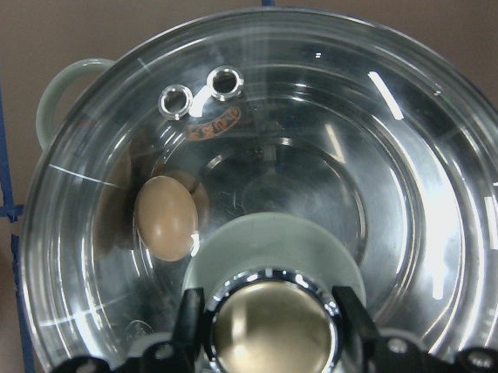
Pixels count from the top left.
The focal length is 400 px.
Q1. Quick one: lateral offset from the jaws to the egg located at [167, 220]? Tell me briefly.
A1. That's 5.8 cm left.

Q2. How much farther forward along the tool axis is the egg located at [167, 220] than the fingertips? Tell me briefly.
A2. It's 10.4 cm.

